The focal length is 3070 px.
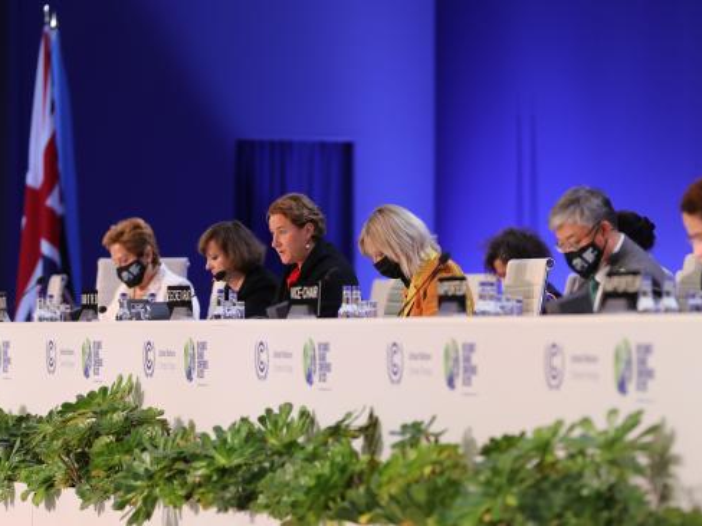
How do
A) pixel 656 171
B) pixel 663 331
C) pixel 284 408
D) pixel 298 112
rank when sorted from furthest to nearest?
pixel 298 112
pixel 656 171
pixel 284 408
pixel 663 331

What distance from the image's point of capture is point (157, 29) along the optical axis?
20193 millimetres

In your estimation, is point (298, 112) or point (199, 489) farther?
point (298, 112)

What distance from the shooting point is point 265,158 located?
65.4 feet

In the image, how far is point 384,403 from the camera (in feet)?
22.0

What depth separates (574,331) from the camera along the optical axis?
565 centimetres

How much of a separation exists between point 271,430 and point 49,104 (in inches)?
454

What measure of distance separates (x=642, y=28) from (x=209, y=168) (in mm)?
3969

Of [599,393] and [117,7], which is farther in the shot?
[117,7]

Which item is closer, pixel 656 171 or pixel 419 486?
pixel 419 486

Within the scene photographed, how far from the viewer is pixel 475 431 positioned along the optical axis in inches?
242

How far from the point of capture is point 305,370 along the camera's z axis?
23.9 feet

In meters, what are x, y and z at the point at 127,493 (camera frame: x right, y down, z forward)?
(-0.58, 0.59, 7.90)

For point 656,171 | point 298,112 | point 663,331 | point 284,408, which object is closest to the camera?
point 663,331

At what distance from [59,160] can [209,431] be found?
34.9 feet

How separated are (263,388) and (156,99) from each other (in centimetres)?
1280

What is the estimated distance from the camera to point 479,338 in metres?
6.12

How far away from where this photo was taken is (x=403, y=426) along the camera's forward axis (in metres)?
6.26

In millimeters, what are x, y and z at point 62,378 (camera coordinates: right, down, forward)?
(-906, 364, 9644)

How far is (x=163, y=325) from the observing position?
8549mm

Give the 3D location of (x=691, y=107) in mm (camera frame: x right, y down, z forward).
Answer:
(1820, -835, 16380)

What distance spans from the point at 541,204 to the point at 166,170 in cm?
303

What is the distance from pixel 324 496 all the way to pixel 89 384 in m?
2.99
